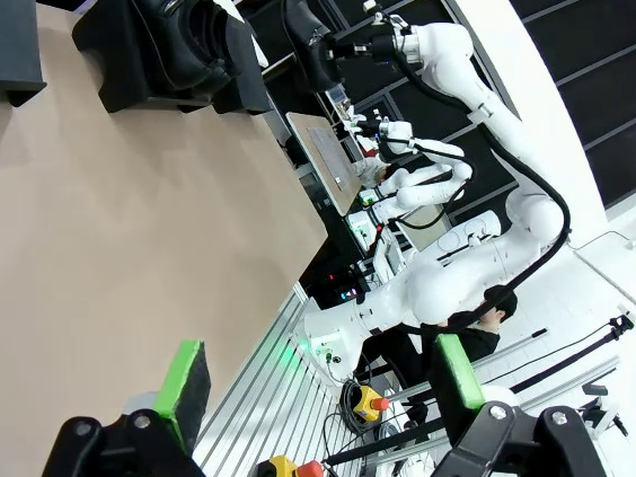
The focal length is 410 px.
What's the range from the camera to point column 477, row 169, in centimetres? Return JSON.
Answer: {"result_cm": 427.1}
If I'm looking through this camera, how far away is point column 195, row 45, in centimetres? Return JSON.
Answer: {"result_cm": 48.9}
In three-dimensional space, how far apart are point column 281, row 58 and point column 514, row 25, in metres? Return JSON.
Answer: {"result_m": 2.650}
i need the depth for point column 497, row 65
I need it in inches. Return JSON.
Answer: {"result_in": 145.6}
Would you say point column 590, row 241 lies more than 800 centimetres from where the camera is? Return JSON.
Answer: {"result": false}
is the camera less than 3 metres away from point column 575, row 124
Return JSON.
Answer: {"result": false}
